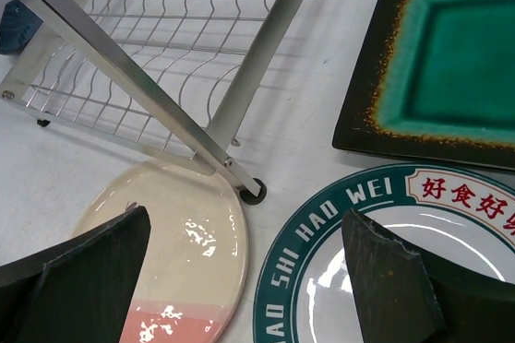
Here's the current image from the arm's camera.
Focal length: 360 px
how far r the fingers from the teal plate at 451,83 Answer: It's 21.8 centimetres.
Before grasping the white teal-rimmed plate at 461,215, does the gripper need to go left? Write 1 for yes and 0 for no. Answer: 0
Give the along-axis distance from the fingertip plane to the white teal-rimmed plate at 461,215. Answer: The white teal-rimmed plate at 461,215: 4.9 centimetres.
